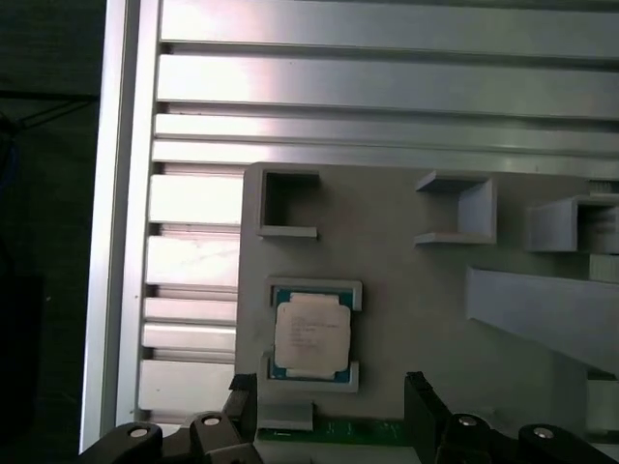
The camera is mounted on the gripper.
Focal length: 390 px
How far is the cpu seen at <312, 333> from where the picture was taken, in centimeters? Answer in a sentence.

The cpu seen at <312, 333> appears at a camera distance of 22.2 centimeters.

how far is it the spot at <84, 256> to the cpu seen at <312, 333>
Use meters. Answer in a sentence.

A straight line from the spot at <84, 256> to the cpu seen at <312, 333> would be 1.103 meters long.

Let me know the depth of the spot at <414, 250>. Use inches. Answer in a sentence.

The estimated depth of the spot at <414, 250> from the camera is 9.4 inches.

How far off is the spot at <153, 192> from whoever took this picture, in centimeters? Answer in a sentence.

The camera sees the spot at <153, 192> at a depth of 24.9 centimeters.

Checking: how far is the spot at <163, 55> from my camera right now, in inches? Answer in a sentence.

The spot at <163, 55> appears at a camera distance of 9.9 inches.

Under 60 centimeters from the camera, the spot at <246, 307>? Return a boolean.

true

